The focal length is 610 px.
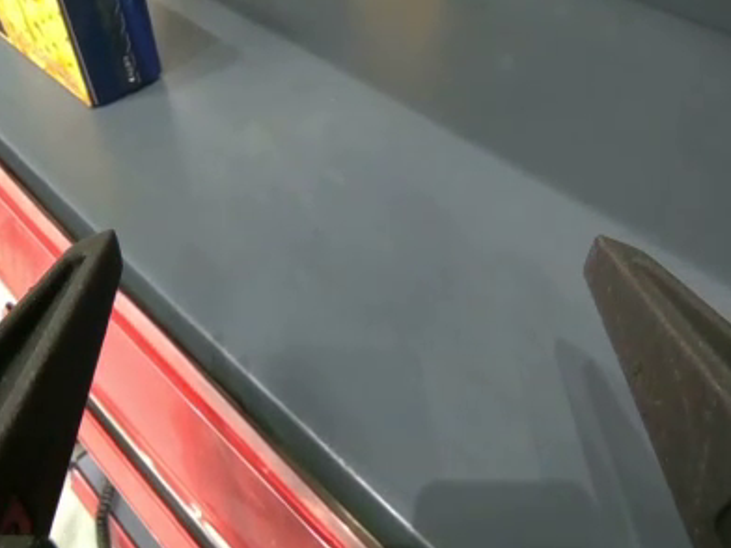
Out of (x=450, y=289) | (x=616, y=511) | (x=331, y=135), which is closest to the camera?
(x=616, y=511)

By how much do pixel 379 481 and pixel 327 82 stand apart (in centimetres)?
16.7

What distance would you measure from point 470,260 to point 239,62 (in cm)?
13.9

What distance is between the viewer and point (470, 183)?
21.5 cm

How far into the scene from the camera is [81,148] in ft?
0.706

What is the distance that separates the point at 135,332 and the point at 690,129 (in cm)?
21.7

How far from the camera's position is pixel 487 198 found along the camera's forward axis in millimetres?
210

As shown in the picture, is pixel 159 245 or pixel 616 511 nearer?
pixel 616 511

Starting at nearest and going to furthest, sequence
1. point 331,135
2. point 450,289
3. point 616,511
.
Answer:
point 616,511, point 450,289, point 331,135

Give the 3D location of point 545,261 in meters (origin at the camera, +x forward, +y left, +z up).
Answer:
(0.193, -0.055, 0.004)

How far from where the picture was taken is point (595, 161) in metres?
0.227

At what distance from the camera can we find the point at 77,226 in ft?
0.630

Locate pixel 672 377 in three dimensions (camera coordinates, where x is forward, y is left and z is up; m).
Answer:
(0.100, -0.048, -0.016)

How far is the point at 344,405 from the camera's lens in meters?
0.157

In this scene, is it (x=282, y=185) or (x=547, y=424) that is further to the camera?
(x=282, y=185)

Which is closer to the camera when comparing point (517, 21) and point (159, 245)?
point (159, 245)

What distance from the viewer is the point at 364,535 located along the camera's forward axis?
0.458 ft

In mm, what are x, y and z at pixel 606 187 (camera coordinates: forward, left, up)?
(219, -83, 30)

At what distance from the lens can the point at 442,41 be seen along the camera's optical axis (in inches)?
10.89

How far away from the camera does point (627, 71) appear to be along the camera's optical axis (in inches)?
10.58

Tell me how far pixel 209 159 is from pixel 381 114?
0.069 m

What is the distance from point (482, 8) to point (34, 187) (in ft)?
0.720
